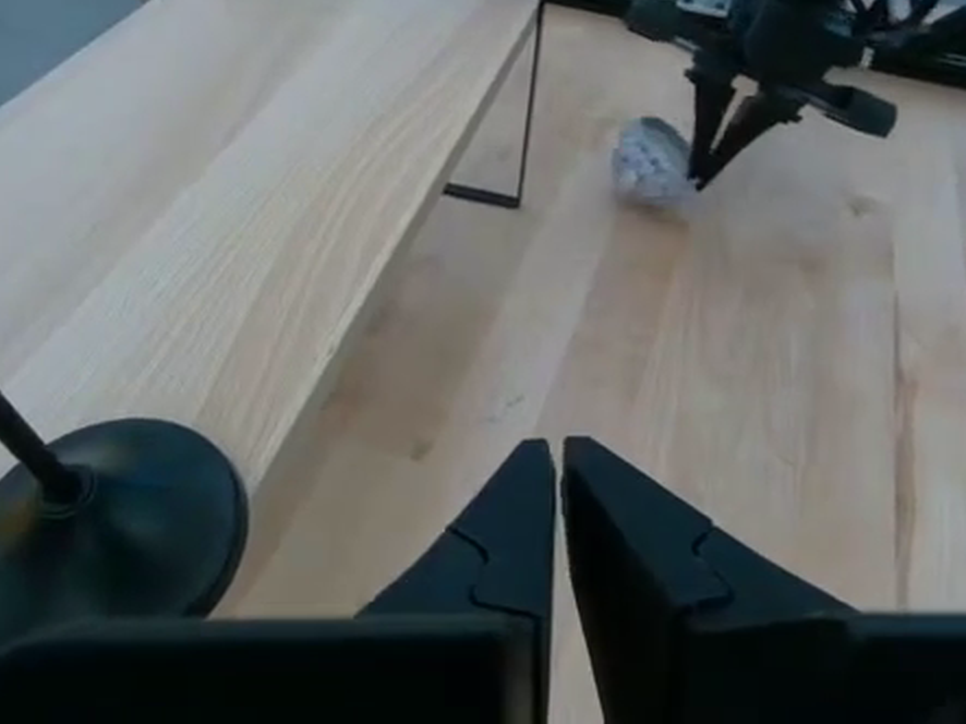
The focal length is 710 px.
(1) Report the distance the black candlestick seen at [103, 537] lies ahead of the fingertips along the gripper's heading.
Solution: Roughly 4.3 centimeters.
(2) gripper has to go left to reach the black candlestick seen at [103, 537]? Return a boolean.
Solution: True
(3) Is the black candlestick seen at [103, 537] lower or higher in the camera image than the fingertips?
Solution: Lower.
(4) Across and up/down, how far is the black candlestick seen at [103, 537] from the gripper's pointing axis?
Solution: Left: 10.1 centimeters and down: 4.6 centimeters.
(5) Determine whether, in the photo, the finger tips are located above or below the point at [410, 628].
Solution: Above.
